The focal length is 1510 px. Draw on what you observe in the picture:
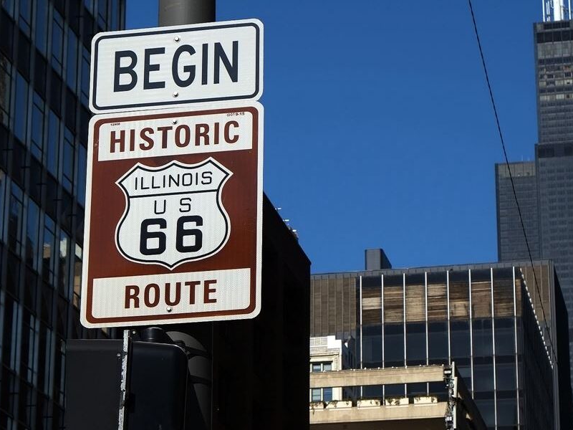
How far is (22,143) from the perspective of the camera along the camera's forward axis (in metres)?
53.0

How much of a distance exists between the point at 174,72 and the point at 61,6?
52.4 metres

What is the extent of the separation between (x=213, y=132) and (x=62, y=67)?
52.5 metres

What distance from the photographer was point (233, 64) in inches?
279

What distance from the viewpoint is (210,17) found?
24.2 ft

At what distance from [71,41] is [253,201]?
54081 mm

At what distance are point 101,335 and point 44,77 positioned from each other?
32.8 ft

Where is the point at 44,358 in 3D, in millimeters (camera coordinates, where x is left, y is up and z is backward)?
(8469, -5031, -52914)

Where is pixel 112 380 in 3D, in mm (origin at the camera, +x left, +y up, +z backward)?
(713, -681, -6201)

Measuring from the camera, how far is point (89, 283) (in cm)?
690

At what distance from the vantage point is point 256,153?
6.95 metres

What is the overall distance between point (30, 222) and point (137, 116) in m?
47.0

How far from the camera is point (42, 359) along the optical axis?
173ft

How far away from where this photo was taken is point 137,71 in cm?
721

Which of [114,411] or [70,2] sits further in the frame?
[70,2]

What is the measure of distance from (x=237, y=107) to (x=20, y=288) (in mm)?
45279

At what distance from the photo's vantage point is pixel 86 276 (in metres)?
6.93

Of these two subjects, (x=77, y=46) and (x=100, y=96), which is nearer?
(x=100, y=96)

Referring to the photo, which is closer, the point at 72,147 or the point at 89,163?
the point at 89,163

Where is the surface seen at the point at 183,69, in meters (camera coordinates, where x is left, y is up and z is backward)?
(0.48, 0.68, -7.12)

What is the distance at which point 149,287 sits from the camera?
679 centimetres
